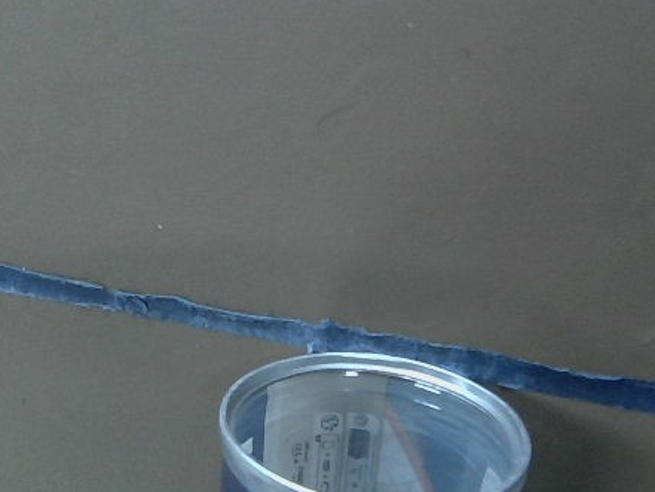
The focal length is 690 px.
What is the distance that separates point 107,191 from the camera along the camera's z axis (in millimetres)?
210

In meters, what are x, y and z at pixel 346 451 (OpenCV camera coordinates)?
(0.006, 0.062, 0.207)

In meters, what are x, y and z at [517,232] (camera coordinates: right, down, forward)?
(0.052, -0.004, 0.191)

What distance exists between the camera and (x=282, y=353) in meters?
0.212

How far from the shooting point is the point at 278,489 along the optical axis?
14.9cm

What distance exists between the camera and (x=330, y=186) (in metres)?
0.197

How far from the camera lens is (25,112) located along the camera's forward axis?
20.9 centimetres

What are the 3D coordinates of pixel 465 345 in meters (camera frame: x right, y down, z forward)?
(0.040, 0.029, 0.201)

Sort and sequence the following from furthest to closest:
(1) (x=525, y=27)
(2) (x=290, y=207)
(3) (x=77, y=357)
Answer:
(3) (x=77, y=357)
(2) (x=290, y=207)
(1) (x=525, y=27)

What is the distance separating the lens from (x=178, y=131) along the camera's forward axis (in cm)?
20.2

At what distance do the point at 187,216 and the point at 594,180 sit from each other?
11.5cm

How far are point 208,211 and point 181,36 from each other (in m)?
0.050

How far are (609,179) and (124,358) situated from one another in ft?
0.510

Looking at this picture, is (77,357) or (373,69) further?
(77,357)

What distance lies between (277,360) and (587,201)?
0.332ft

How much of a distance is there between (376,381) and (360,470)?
0.094 ft

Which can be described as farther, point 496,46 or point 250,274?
point 250,274

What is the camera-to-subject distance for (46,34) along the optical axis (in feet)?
0.664

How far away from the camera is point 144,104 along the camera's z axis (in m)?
0.202

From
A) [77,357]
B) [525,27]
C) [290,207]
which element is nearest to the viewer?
[525,27]

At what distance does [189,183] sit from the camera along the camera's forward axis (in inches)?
8.07

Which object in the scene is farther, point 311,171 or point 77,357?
point 77,357

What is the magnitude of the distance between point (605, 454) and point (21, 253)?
18.9 centimetres
